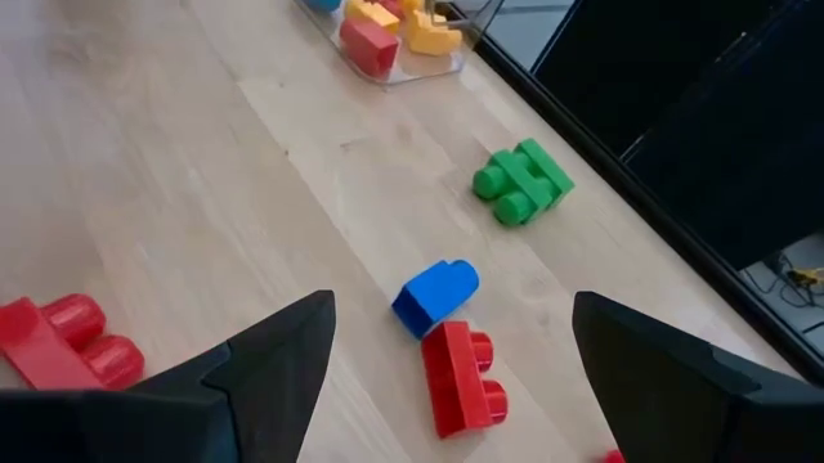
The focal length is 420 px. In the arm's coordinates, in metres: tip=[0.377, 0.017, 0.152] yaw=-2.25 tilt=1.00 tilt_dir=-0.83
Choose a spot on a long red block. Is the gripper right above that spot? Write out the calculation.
Long red block: at (468, 398)
Spot straight below the gripper: (366, 428)
Offset right in the image ~ 0.053 m
Offset up in the image ~ 0.014 m
Image right, in the arm's axes = (cos(yaw), sin(yaw)) = (cos(-2.25), sin(-2.25)) = (-0.628, -0.778)
Image up, in the arm's axes = (-sin(yaw), cos(yaw)) = (0.778, -0.628)
Move = offset right * image right + offset up * image up = 0.053 * (-0.628, -0.778) + 0.014 * (0.778, -0.628) = (-0.022, -0.050) m
Goal = tip + move = (0.377, 0.017) + (-0.022, -0.050) = (0.355, -0.033) m
Distance to move = sqrt((-0.022)**2 + (-0.050)**2) = 0.055 m
Lined up (within 0.02 m)? 0.055 >= 0.02, so no
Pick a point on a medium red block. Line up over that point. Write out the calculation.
Medium red block: at (370, 44)
Spot straight below the gripper: (366, 428)
Offset right in the image ~ -0.028 m
Offset up in the image ~ 0.339 m
Image right, in the arm's axes = (cos(yaw), sin(yaw)) = (cos(-2.25), sin(-2.25)) = (-0.628, -0.778)
Image up, in the arm's axes = (-sin(yaw), cos(yaw)) = (0.778, -0.628)
Move = offset right * image right + offset up * image up = -0.028 * (-0.628, -0.778) + 0.339 * (0.778, -0.628) = (0.281, -0.191) m
Goal = tip + move = (0.377, 0.017) + (0.281, -0.191) = (0.658, -0.174) m
Distance to move = sqrt(0.281**2 + (-0.191)**2) = 0.340 m
Lined up before the move (within 0.02 m)? 0.340 >= 0.02, so no
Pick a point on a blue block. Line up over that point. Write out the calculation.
Blue block: at (439, 290)
Spot straight below the gripper: (366, 428)
Offset right in the image ~ 0.038 m
Offset up in the image ~ 0.081 m
Image right, in the arm's axes = (cos(yaw), sin(yaw)) = (cos(-2.25), sin(-2.25)) = (-0.628, -0.778)
Image up, in the arm's axes = (-sin(yaw), cos(yaw)) = (0.778, -0.628)
Move = offset right * image right + offset up * image up = 0.038 * (-0.628, -0.778) + 0.081 * (0.778, -0.628) = (0.039, -0.080) m
Goal = tip + move = (0.377, 0.017) + (0.039, -0.080) = (0.416, -0.063) m
Distance to move = sqrt(0.039**2 + (-0.080)**2) = 0.089 m
Lined up before the move (within 0.02 m)? 0.089 >= 0.02, so no
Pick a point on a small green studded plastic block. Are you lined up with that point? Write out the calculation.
Small green studded plastic block: at (522, 180)
Spot straight below the gripper: (366, 428)
Offset right in the image ~ 0.118 m
Offset up in the image ~ 0.202 m
Image right, in the arm's axes = (cos(yaw), sin(yaw)) = (cos(-2.25), sin(-2.25)) = (-0.628, -0.778)
Image up, in the arm's axes = (-sin(yaw), cos(yaw)) = (0.778, -0.628)
Move = offset right * image right + offset up * image up = 0.118 * (-0.628, -0.778) + 0.202 * (0.778, -0.628) = (0.083, -0.219) m
Goal = tip + move = (0.377, 0.017) + (0.083, -0.219) = (0.460, -0.202) m
Distance to move = sqrt(0.083**2 + (-0.219)**2) = 0.234 m
Lined up (within 0.02 m)? 0.234 >= 0.02, so no
